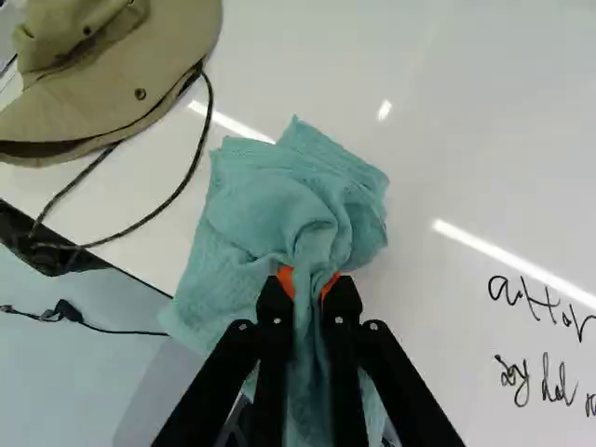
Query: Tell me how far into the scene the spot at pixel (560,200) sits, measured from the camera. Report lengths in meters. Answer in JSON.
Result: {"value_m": 0.222}
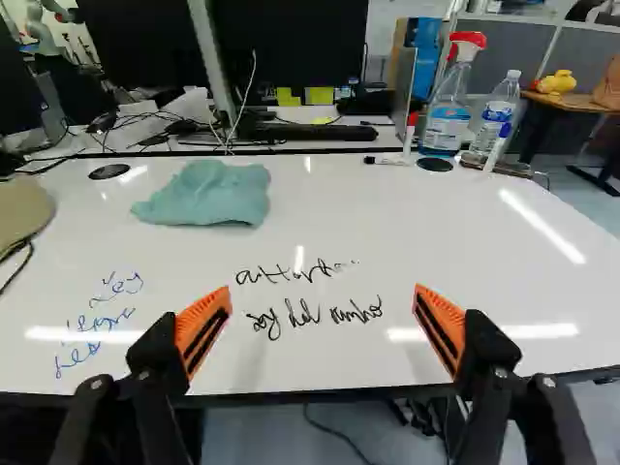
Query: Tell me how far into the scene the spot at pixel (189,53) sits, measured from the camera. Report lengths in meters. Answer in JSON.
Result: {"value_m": 0.625}
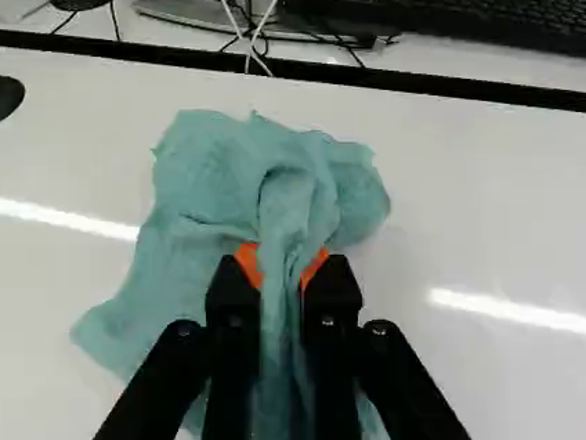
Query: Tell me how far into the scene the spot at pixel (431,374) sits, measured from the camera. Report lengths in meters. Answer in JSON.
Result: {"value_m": 0.215}
